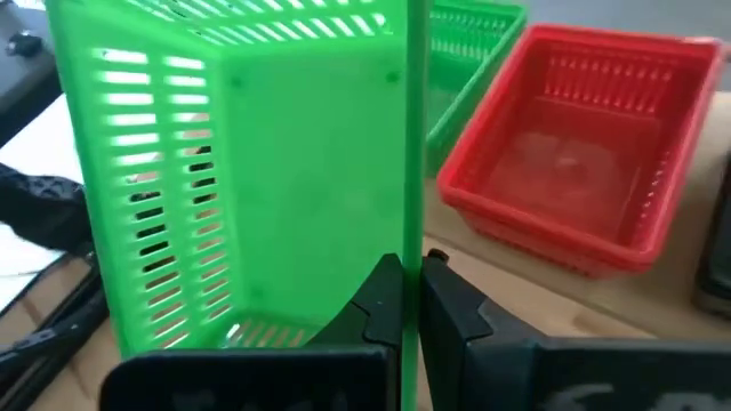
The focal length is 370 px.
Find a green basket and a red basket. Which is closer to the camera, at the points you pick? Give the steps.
Green basket: at (247, 98), depth: about 18.5 cm
Red basket: at (562, 176), depth: about 28.4 cm
Compare the depths: 18.5 < 28.4
Closer: green basket
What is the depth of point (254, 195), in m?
0.19
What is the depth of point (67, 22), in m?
0.12
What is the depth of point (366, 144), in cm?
17.7
